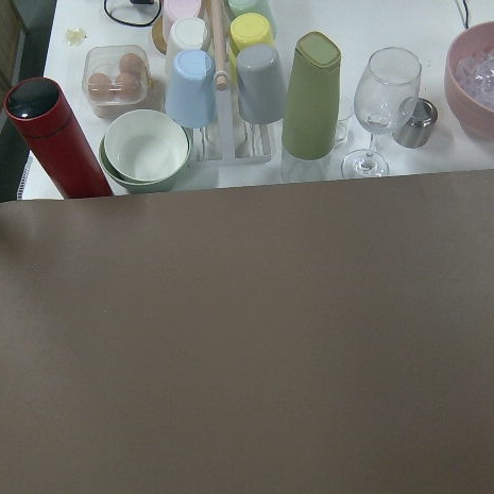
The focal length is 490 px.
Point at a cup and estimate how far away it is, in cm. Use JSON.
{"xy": [191, 96], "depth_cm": 64.9}
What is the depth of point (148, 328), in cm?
53.9
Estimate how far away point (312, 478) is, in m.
0.464
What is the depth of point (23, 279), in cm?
57.2
